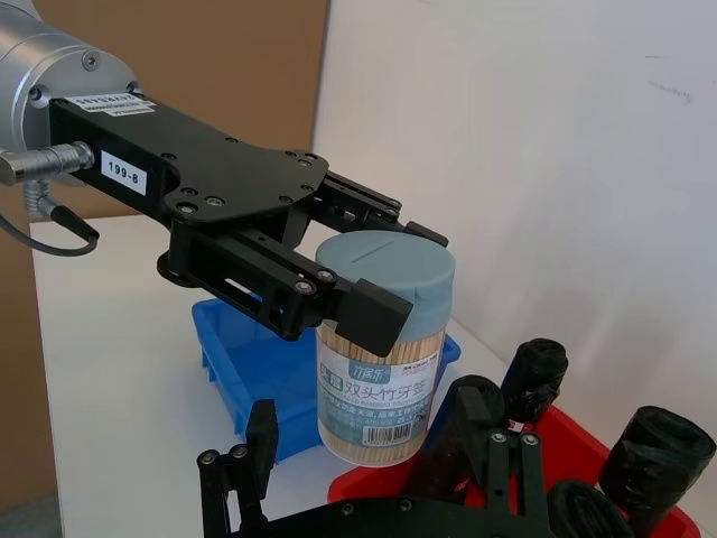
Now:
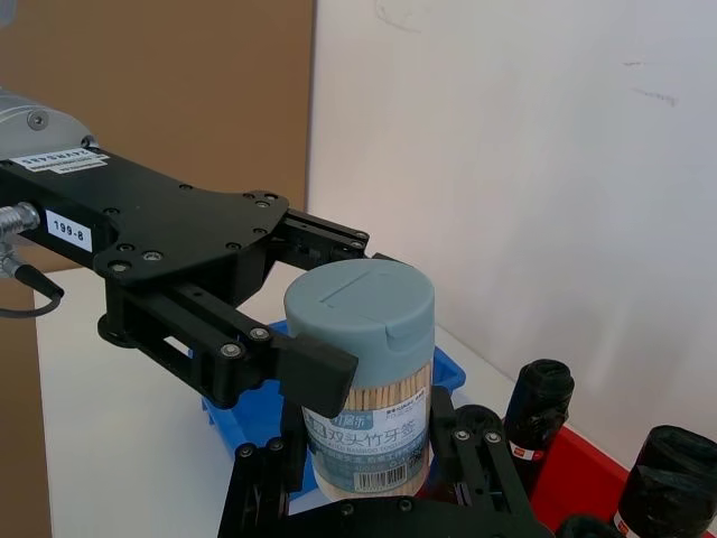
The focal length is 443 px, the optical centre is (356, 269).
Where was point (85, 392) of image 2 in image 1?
[86, 342]
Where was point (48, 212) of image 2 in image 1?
[104, 153]
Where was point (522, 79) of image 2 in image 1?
[541, 63]
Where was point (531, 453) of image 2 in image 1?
[521, 425]
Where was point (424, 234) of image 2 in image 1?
[427, 212]
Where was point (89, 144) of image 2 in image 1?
[133, 89]
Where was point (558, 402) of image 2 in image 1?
[552, 379]
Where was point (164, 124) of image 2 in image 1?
[171, 79]
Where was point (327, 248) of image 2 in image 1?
[362, 212]
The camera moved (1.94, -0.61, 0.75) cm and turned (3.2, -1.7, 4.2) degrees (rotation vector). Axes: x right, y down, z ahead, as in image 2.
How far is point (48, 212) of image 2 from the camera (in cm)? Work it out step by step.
Same point in image 1: (104, 153)
Lens distortion: small
Corrected for the turn = (104, 153) rotated by (-3.2, 1.7, -4.2) degrees = (117, 198)
Disparity in x = 117 − 48 = 69 px
Pixels from centre = 117 − 356 = -239 px
Depth = (focal length × move right − pixels from centre × move ahead) / disparity = (443 × 1.94 − (-239) × 0.75) / 69 = (859.42 − (-179.25)) / 69 = 1038.67 / 69 = 15.1 cm
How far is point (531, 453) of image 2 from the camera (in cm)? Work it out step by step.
Same point in image 1: (521, 425)
Lens distortion: small
Corrected for the turn = (521, 425) rotated by (-3.2, 1.7, -4.2) degrees = (552, 442)
Disparity in x = 552 − 531 = 21 px
Pixels from centre = 552 − 356 = 196 px
Depth = (focal length × move right − pixels from centre × move ahead) / disparity = (443 × 1.94 − 196 × 0.75) / 21 = (859.42 − 147) / 21 = 712.42 / 21 = 33.9 cm
